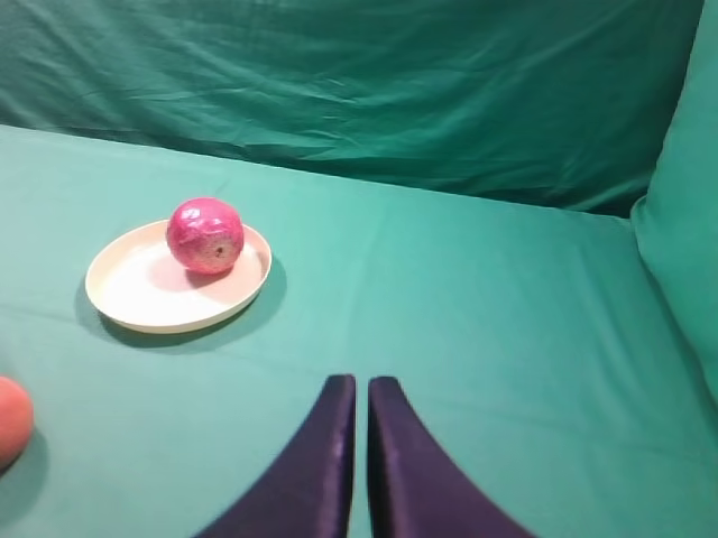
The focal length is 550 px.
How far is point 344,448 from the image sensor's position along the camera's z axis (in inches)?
3.53

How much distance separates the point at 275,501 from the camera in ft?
0.240

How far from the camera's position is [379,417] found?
98 mm

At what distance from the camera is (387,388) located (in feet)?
0.370

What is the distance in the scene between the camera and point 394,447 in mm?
88

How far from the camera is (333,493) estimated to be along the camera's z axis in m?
0.076

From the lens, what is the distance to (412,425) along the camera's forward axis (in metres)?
0.096

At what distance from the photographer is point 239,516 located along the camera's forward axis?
7.0 centimetres

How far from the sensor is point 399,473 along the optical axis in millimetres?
81
